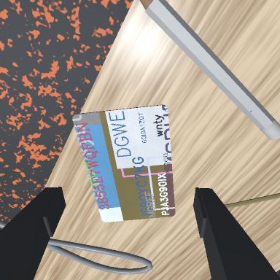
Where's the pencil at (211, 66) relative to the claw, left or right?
Right.

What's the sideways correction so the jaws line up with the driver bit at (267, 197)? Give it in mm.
Right 91 mm.

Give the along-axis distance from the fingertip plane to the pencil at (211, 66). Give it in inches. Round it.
~1 in.

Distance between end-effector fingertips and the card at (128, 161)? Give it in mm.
~34 mm.

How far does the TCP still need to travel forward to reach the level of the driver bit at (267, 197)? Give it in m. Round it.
~0.03 m.

